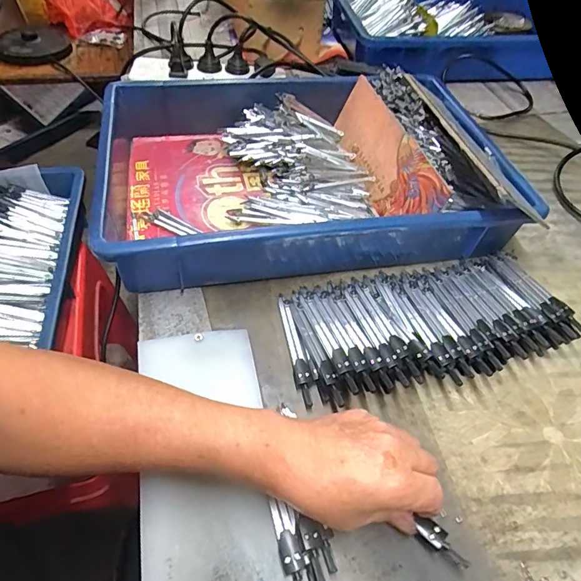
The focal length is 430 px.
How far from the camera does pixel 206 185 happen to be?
0.499 metres

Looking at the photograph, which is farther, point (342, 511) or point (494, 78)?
point (494, 78)

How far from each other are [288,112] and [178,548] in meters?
0.468

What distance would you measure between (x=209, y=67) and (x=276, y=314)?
417mm

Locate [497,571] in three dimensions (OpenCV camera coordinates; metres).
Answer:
(0.138, 0.187, 0.284)

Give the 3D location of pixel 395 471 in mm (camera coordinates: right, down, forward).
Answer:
(61, 105, 248)

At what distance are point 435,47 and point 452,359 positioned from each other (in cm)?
53.7

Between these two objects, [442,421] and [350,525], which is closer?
[350,525]

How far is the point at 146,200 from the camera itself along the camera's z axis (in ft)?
1.562

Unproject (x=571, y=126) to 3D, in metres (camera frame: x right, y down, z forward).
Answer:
(0.416, -0.243, 0.633)

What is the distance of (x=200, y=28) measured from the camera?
786mm

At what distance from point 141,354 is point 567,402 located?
365mm

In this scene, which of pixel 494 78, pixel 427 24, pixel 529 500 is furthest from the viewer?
pixel 494 78

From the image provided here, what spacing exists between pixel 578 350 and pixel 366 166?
0.295 metres

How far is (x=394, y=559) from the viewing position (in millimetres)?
284

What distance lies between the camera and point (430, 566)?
28.2 centimetres

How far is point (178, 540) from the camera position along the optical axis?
272 mm

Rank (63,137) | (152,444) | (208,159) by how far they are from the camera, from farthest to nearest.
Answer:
(63,137) > (208,159) > (152,444)

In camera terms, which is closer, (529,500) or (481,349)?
(529,500)

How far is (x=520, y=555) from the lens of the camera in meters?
0.292

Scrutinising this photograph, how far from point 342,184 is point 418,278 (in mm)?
145

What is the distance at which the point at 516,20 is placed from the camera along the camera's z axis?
31.56 inches

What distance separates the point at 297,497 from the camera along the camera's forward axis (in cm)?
25.1
